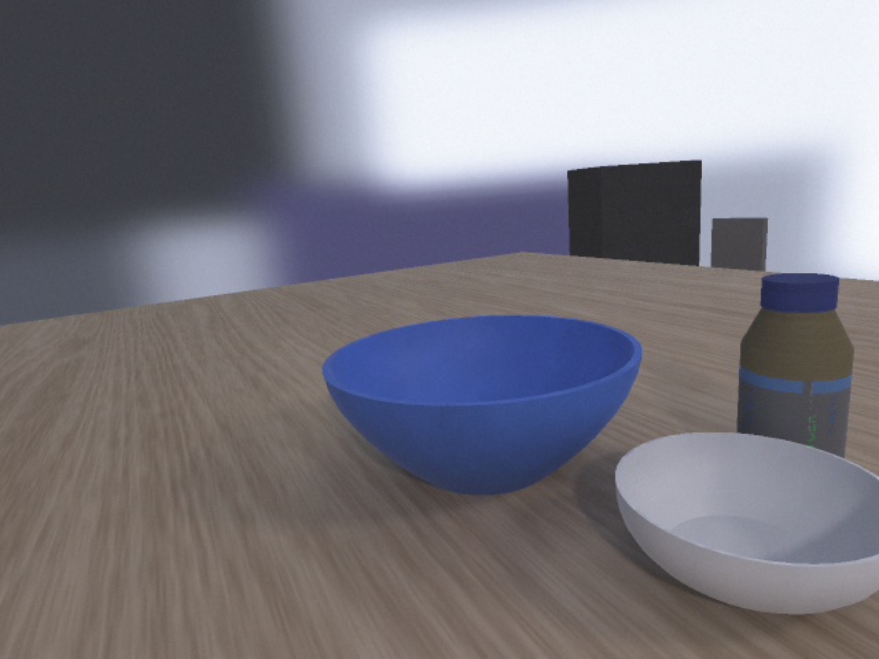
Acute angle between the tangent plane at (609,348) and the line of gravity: 18°
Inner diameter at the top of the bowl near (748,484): 9.6 cm
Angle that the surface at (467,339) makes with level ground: 68°
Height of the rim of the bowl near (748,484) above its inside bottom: 3.2 cm
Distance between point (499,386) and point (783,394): 17.3 cm
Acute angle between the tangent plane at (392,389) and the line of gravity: 35°
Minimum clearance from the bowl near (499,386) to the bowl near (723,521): 1.8 cm
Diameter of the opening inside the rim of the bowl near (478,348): 16.6 cm
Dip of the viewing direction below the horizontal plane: 13°
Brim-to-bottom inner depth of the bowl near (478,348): 6.6 cm
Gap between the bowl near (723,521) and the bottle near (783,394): 0.6 cm
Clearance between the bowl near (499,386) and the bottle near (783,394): 4.5 cm
